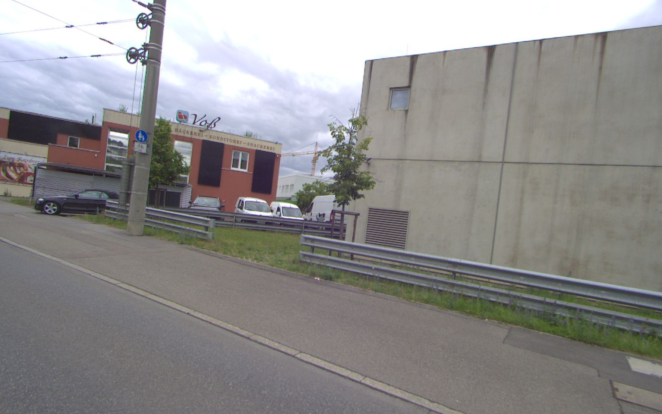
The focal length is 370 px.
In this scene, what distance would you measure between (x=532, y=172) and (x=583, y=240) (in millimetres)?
2337

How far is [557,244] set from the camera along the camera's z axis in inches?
424

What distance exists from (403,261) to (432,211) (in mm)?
4426

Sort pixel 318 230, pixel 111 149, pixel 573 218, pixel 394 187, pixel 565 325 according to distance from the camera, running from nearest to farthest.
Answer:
1. pixel 565 325
2. pixel 573 218
3. pixel 394 187
4. pixel 318 230
5. pixel 111 149

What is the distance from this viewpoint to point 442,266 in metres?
8.30

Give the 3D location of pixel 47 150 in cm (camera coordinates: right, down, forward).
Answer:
(-2102, -399, 2730)

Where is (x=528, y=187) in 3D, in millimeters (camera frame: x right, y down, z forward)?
(6009, -577, 11282)

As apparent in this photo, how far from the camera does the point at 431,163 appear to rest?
42.1 ft

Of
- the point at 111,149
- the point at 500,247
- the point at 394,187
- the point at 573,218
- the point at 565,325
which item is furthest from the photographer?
the point at 111,149

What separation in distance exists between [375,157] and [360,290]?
7.02m

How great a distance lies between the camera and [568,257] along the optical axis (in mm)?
10613

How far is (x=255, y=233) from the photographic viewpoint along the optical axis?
18365mm

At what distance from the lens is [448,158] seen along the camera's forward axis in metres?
12.6

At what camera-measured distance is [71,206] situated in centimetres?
1760

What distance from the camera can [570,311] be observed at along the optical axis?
21.1 feet

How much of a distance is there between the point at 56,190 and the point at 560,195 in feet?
89.7

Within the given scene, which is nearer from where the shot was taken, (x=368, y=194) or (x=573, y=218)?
(x=573, y=218)

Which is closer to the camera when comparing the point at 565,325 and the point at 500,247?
the point at 565,325

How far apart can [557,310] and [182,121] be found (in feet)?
93.2

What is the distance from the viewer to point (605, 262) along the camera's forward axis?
10.2 meters

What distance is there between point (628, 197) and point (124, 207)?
15.7 m

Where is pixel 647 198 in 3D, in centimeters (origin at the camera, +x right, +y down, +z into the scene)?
(842, -22, 987)

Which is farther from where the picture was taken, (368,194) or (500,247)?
(368,194)
